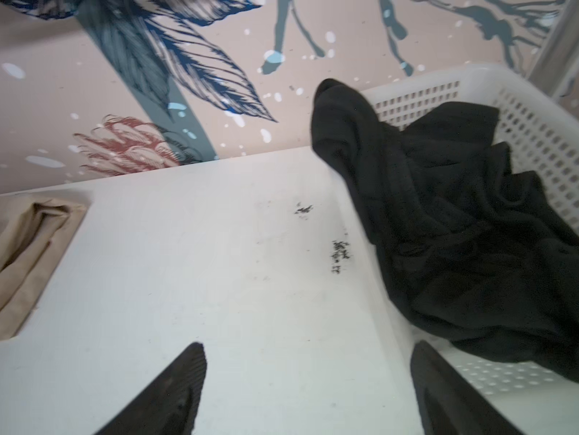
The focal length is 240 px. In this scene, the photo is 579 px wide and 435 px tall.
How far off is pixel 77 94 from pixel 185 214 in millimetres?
256

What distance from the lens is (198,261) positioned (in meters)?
0.390

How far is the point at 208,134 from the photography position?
0.485 m

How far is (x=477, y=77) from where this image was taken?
0.317 metres

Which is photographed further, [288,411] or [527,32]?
[527,32]

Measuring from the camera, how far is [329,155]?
10.67 inches

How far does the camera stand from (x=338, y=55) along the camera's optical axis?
36.1 cm

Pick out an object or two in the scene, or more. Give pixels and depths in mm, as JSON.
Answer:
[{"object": "black shorts", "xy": [470, 233], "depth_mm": 259}]

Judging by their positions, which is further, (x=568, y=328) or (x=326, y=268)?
(x=326, y=268)

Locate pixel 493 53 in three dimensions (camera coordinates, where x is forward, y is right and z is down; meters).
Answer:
(0.335, 0.304, -0.230)

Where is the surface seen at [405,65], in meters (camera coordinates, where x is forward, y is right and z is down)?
(0.363, 0.182, -0.222)

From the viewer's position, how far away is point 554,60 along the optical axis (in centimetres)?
31.3

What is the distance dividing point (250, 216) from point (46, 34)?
0.370 m

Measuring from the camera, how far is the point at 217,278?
367 millimetres

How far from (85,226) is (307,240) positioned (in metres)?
0.429

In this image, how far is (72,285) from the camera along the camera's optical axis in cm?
42.6

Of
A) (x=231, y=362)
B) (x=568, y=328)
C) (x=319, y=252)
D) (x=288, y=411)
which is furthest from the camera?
(x=319, y=252)

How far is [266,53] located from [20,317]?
1.716ft
